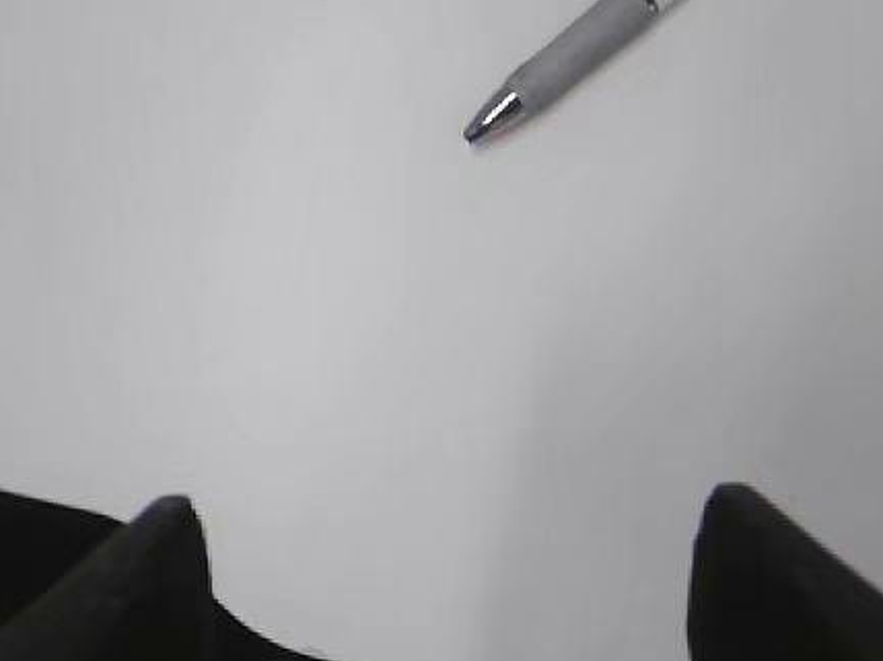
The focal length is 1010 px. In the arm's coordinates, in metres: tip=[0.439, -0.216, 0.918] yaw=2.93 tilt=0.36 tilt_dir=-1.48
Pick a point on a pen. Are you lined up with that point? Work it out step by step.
Pen: at (597, 44)
Where the gripper would land: (502, 413)
Error right in the picture ≈ 0.023 m
Error up in the picture ≈ 0.089 m
Picture right, in the arm's axes = (cos(yaw), sin(yaw)) = (cos(2.93), sin(2.93)) = (-0.978, 0.210)
Picture up, in the arm's axes = (-sin(yaw), cos(yaw)) = (-0.210, -0.978)
Move = error right × picture right + error up × picture up = 0.023 × (-0.978, 0.210) + 0.089 × (-0.210, -0.978) = (-0.041, -0.082) m
New position = tip + move = (0.439, -0.216) + (-0.041, -0.082) = (0.398, -0.298) m
Distance to move = √((-0.041)² + (-0.082)²) = 0.092 m
Lined up (within 0.02 m)? 0.092 ≥ 0.02, so no
